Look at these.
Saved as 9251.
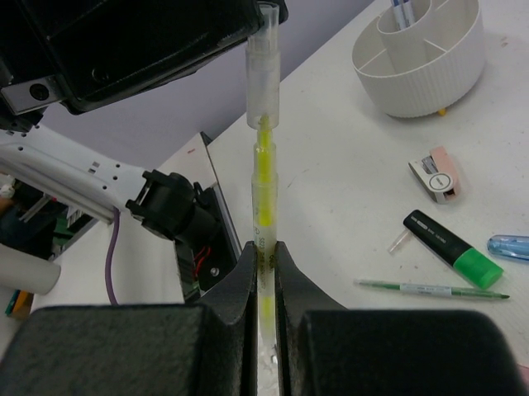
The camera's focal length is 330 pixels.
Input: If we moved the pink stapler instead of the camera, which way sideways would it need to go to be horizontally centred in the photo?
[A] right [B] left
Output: [B]
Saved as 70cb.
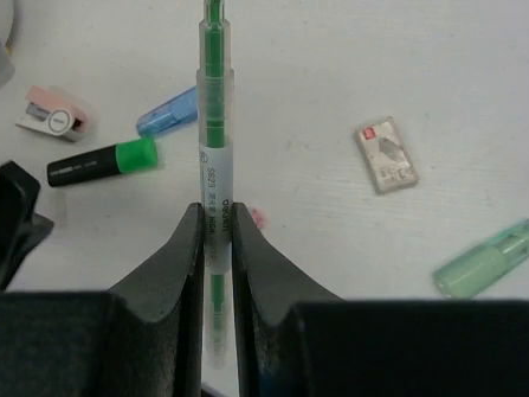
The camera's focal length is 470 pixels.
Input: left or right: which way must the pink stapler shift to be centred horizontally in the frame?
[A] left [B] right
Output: [B]
